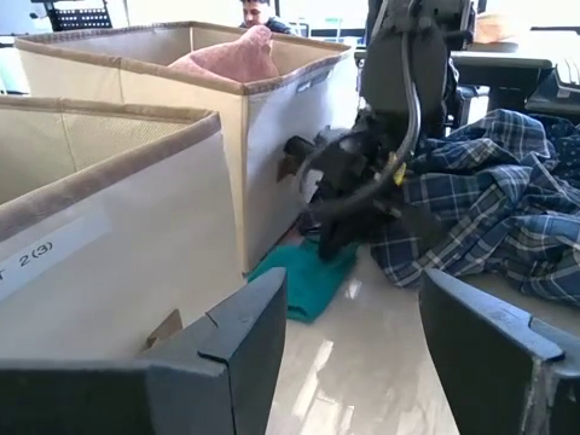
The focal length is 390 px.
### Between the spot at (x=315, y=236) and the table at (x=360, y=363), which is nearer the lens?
the table at (x=360, y=363)

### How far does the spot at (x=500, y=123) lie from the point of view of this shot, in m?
0.471 m

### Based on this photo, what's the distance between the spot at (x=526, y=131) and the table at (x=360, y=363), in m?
0.352 m

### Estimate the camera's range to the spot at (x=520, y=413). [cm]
6.0 cm

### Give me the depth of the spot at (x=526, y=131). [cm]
46.4 cm

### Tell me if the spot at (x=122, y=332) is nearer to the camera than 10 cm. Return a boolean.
false

